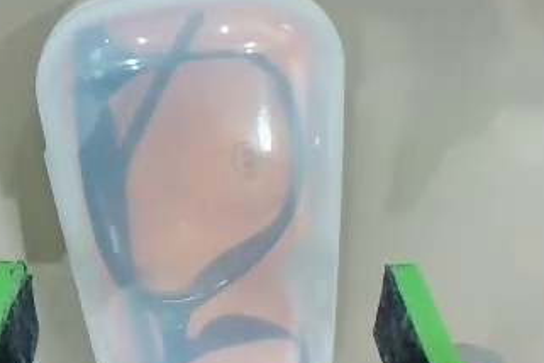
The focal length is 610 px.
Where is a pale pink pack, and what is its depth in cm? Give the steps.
Position in the image: (192, 221)
Opposite edges: (63, 235), (339, 235)
Span in the image = 339 − 63 = 276 px
Actual span ≈ 7.3 cm
Depth = focal length × actual span / span in the image = 610 × 7.3 / 276 = 16.1 cm
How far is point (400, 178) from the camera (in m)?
0.166
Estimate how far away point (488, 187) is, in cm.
17.3
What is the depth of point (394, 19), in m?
0.147
